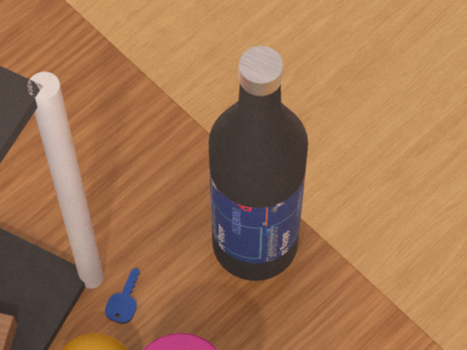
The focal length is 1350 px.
Prompt: Is it the case that the bottle seen at (257,173) is closer to the camera than the key seen at (123,301)?
Response: yes

Prompt: Is pixel (430,112) at a shallower depth than pixel (0,255)?
Response: no

Prompt: At what distance from the camera does pixel (83,277) appear (centimetres)?
Response: I'd say 115.7 cm.

